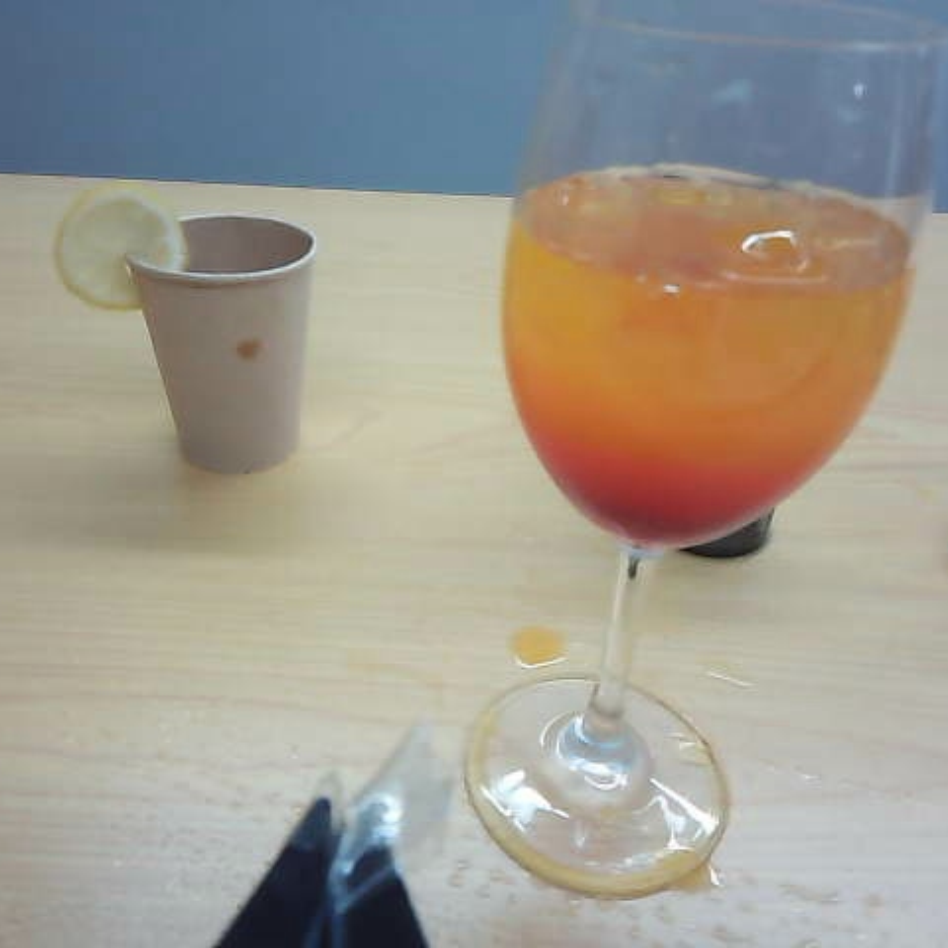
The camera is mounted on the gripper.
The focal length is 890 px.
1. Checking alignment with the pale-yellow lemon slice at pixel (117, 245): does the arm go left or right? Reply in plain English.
That's left.
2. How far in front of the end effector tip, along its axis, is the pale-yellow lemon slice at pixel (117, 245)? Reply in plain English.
The pale-yellow lemon slice at pixel (117, 245): 27.2 centimetres.
